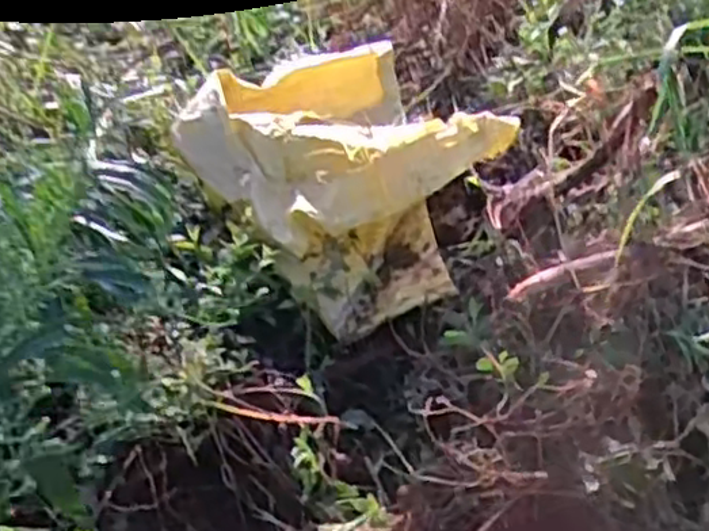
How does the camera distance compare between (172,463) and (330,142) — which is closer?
(172,463)

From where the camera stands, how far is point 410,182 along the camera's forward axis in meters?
0.70

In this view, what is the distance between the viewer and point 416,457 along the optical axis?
0.64m

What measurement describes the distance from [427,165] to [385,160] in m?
0.03

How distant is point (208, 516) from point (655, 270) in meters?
0.37

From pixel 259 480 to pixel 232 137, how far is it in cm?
27.8

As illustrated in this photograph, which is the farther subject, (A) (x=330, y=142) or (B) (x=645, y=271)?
(A) (x=330, y=142)

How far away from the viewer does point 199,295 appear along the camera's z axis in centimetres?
66.4

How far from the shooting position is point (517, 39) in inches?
33.80

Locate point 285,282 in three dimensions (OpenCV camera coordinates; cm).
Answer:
(-5.6, 1.4, 71.5)

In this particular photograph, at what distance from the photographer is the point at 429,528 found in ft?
1.99

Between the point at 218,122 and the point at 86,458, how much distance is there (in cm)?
30.0

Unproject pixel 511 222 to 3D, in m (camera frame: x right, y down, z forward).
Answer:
(0.131, -0.035, 0.729)

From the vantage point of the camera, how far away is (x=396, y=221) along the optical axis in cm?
75.0

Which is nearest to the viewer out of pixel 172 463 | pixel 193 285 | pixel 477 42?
pixel 172 463

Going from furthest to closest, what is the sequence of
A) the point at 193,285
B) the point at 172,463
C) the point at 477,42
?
the point at 477,42 > the point at 193,285 > the point at 172,463

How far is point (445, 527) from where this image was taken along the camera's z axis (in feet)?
2.00

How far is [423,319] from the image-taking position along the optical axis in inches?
27.28

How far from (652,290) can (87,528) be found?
0.41 meters

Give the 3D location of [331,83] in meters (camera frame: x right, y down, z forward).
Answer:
(-0.021, -0.163, 0.792)

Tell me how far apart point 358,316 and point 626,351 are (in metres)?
0.21

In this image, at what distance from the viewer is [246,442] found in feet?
2.11

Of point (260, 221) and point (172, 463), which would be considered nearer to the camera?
point (172, 463)
